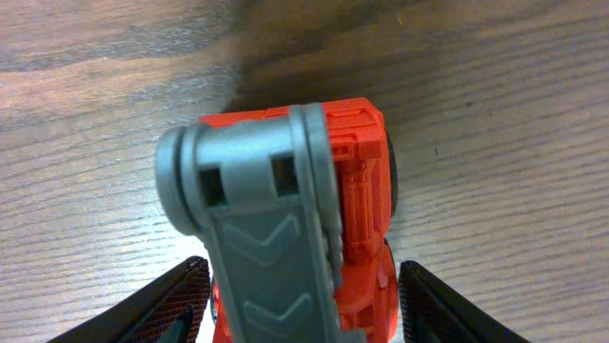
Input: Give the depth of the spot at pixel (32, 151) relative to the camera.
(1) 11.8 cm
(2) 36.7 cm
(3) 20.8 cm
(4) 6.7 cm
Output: (1)
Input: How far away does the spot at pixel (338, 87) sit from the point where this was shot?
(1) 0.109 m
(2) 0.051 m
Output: (1)
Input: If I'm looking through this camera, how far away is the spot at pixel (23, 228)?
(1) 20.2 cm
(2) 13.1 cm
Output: (2)
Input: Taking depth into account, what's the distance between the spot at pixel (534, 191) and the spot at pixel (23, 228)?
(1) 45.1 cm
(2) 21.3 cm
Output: (2)
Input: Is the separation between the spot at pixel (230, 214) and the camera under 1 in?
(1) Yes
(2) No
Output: (2)
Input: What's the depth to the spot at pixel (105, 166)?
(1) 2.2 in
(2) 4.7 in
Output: (2)
